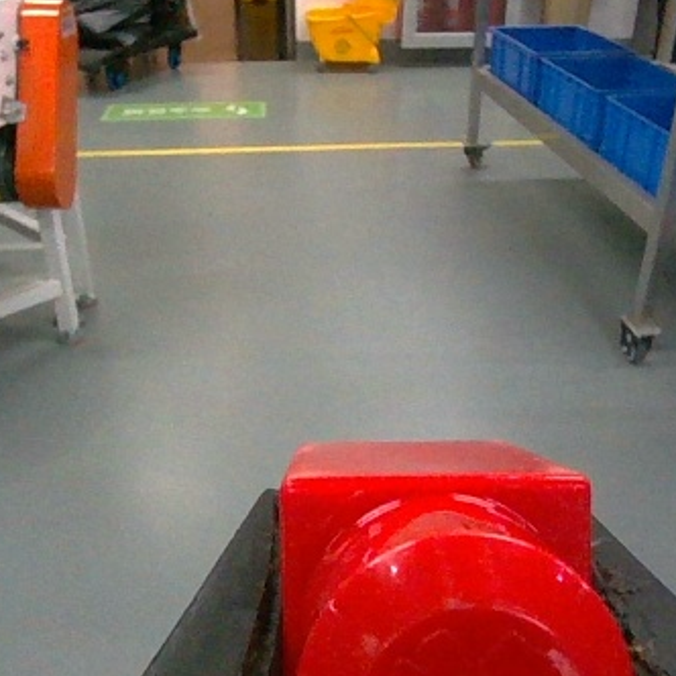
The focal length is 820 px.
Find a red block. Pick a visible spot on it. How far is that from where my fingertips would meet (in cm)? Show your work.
Where the fingertips would meet: pixel (413, 522), depth ≈ 10.1 cm
Red block: pixel (463, 664), depth ≈ 6.4 cm
Forward = object depth - fingertip depth = 6.4 - 10.1 = -3.7 cm
Right of the fingertips ≈ 0.1 cm
Down from the fingertips ≈ 0.3 cm
Total distance = √(forward² + right² + down²) = √((-3.7)² + 0.1² + 0.3²) = 3.7 cm
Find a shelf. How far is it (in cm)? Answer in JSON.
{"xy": [656, 186], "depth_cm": 194.5}
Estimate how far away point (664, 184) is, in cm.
181.8
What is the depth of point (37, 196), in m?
1.737
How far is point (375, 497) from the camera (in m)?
0.078
